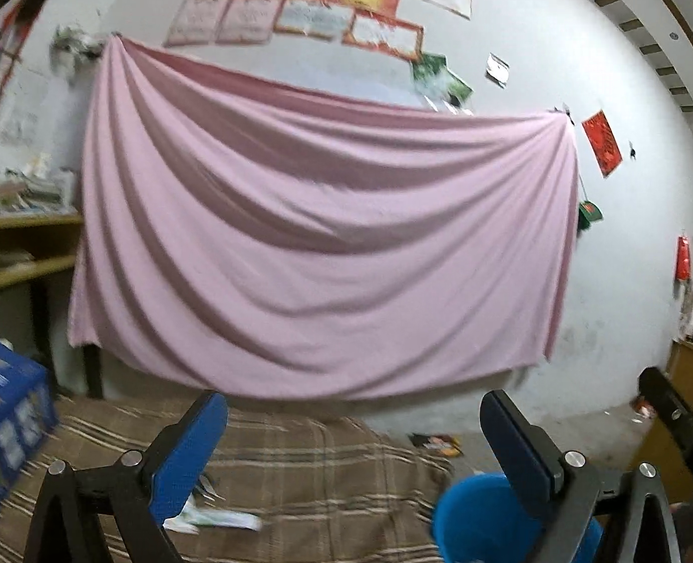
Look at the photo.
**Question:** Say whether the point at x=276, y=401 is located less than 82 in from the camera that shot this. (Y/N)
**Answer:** Y

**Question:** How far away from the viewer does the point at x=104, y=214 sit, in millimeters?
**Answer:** Roughly 679 mm

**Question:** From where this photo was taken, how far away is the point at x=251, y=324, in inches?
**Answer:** Roughly 33.3 in

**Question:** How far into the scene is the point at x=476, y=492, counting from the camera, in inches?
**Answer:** Roughly 13.0 in

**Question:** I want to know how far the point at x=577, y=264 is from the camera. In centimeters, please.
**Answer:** Roughly 116.9 cm

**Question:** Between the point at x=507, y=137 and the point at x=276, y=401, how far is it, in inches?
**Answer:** Roughly 48.9 in

